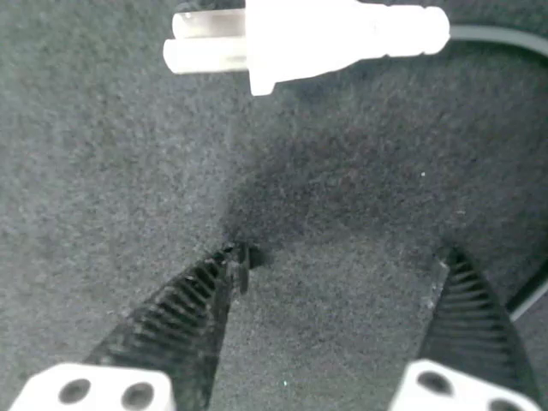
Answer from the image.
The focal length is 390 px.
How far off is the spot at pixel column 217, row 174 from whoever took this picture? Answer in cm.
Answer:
Approximately 10.0 cm.
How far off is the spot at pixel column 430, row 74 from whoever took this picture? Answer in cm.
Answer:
Approximately 8.5 cm.
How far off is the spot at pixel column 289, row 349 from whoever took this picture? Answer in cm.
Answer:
Approximately 13.2 cm.
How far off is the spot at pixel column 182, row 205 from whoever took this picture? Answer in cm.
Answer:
Approximately 10.5 cm.
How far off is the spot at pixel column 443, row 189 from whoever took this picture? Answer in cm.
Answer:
Approximately 9.9 cm.
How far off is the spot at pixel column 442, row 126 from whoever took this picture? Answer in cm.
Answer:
Approximately 9.0 cm.
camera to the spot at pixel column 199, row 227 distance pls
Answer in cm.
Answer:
Approximately 10.9 cm.
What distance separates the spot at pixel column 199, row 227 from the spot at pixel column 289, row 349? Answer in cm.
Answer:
Approximately 5.6 cm.
